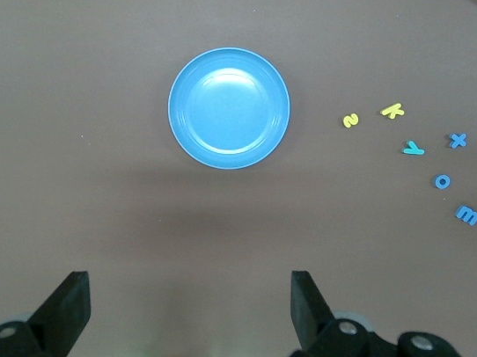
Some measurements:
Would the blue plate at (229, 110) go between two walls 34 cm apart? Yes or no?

yes

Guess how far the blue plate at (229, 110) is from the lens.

The distance from the camera to the blue plate at (229, 110) is 57.0 cm.

